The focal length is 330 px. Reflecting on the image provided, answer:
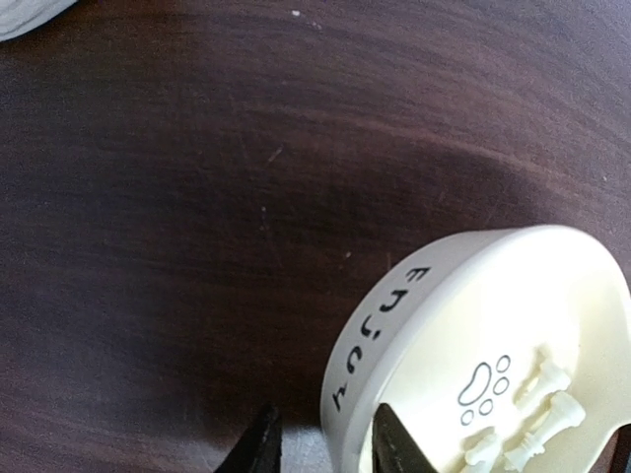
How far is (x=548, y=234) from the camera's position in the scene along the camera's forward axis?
0.079 m

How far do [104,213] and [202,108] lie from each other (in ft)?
0.157

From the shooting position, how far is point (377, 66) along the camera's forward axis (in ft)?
0.354

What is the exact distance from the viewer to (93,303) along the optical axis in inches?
3.65

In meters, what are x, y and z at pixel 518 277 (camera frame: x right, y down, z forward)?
(0.067, 0.011, 0.101)

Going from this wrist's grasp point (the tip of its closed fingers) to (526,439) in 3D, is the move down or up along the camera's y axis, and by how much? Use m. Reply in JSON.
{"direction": "down", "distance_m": 0.030}

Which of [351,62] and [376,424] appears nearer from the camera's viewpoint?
[376,424]

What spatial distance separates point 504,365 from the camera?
0.354ft

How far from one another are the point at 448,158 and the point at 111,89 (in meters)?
0.124

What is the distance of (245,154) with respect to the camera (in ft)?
0.332

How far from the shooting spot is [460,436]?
10.6 cm

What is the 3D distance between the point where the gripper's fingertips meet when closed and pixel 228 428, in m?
0.038

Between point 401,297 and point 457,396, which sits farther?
point 457,396

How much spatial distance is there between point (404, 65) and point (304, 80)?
0.129ft

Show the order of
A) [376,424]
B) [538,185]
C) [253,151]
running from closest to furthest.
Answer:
[376,424], [253,151], [538,185]

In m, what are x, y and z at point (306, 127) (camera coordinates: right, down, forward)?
(-0.006, -0.039, 0.104)

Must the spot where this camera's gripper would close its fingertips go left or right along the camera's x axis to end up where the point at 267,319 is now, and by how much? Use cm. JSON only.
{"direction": "left", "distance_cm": 1.9}

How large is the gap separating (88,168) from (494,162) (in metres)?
0.150

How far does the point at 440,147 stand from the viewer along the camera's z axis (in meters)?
0.113

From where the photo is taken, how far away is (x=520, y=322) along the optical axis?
106 mm

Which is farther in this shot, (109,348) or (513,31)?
(513,31)

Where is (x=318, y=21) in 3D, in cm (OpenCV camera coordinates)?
(-0.2, -8.3, 10.4)

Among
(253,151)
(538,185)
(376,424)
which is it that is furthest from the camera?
(538,185)

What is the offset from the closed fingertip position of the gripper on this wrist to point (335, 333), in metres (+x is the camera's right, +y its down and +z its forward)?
(0.003, -0.024, 0.014)

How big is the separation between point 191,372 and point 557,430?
0.490 ft

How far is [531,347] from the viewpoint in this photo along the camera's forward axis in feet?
0.359
